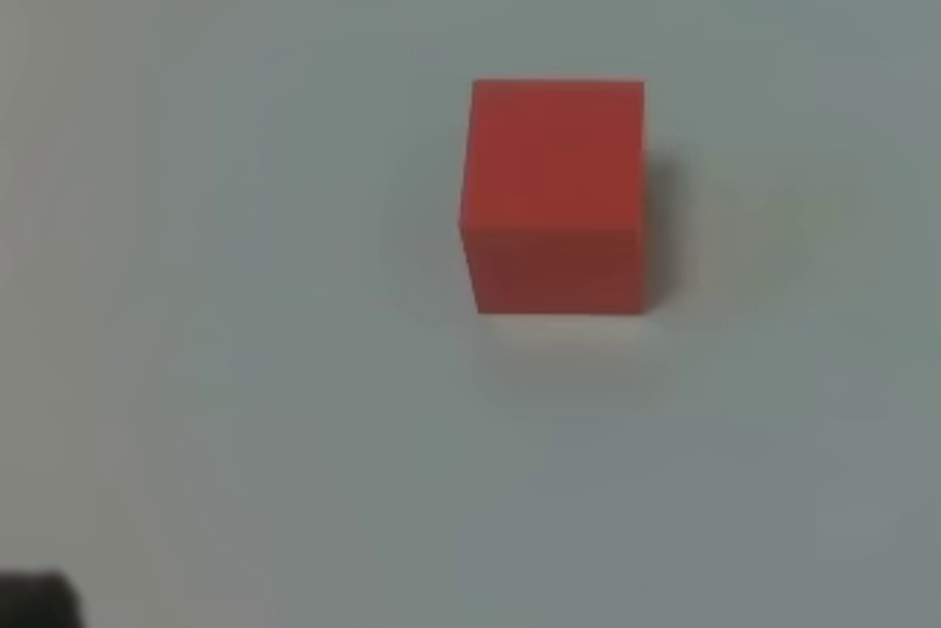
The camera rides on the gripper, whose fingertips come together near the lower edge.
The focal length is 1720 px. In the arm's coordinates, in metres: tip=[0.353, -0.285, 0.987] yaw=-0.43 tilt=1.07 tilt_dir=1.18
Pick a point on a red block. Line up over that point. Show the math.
Red block: pixel (555, 199)
Where the gripper would land: below the picture
Offset right in the picture: about -0.021 m
Offset up in the picture: about 0.159 m
Picture right, in the arm's axes = (cos(yaw), sin(yaw)) = (cos(-0.43), sin(-0.43)) = (0.909, -0.417)
Picture up, in the arm's axes = (-sin(yaw), cos(yaw)) = (0.417, 0.909)
Move = offset right * picture right + offset up * picture up = -0.021 * (0.909, -0.417) + 0.159 * (0.417, 0.909) = (0.047, 0.153) m
Target = tip + move = (0.353, -0.285) + (0.047, 0.153) = (0.400, -0.132) m
Length of the move = sqrt(0.047^2 + 0.153^2) = 0.160 m
Lined up to begin with (within 0.02 m)? 0.160 >= 0.02, so no
